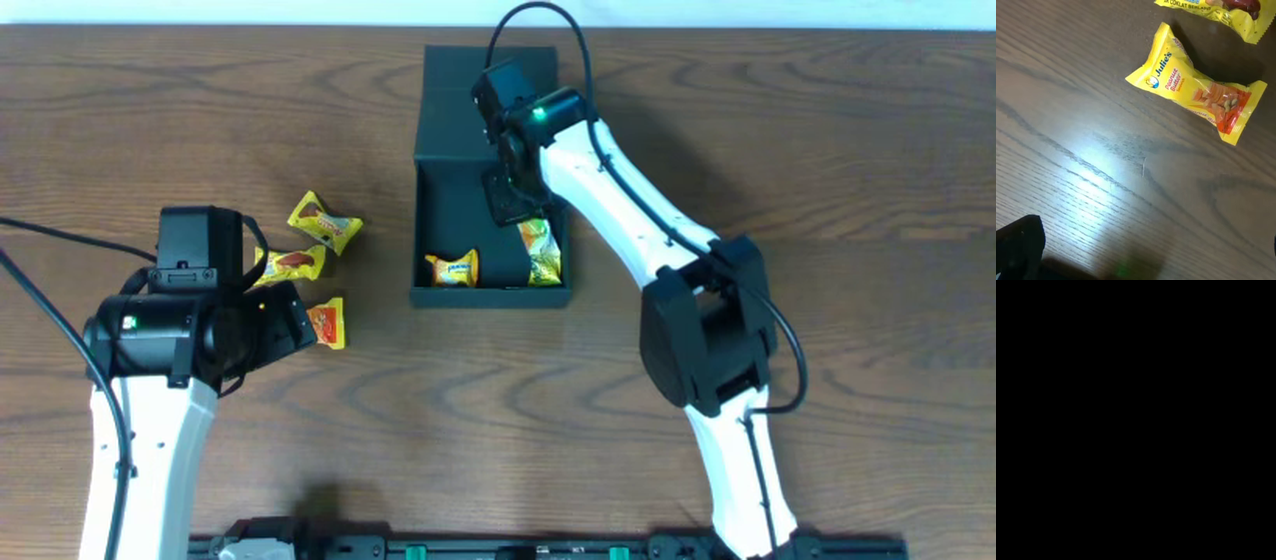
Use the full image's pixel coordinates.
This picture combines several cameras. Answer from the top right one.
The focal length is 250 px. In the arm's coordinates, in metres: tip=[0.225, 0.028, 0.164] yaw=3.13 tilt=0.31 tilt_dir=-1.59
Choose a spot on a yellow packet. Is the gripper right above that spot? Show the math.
Yellow packet: at (1197, 93)
Where the gripper would land: (1157, 149)
Gap right in the image ≈ 0.035 m
Gap up in the image ≈ 0.056 m
Image right, in the arm's axes = (cos(yaw), sin(yaw)) = (cos(3.13), sin(3.13)) = (-1.000, 0.012)
Image up, in the arm's axes = (-sin(yaw), cos(yaw)) = (-0.012, -1.000)
Move = gap right * image right + gap up * image up = 0.035 * (-1.000, 0.012) + 0.056 * (-0.012, -1.000) = (-0.036, -0.056) m
Goal = tip + move = (0.225, 0.028) + (-0.036, -0.056) = (0.189, -0.028) m
Distance to move = sqrt((-0.036)^2 + (-0.056)^2) = 0.067 m
Lined up (within 0.02 m)? 0.067 >= 0.02, so no
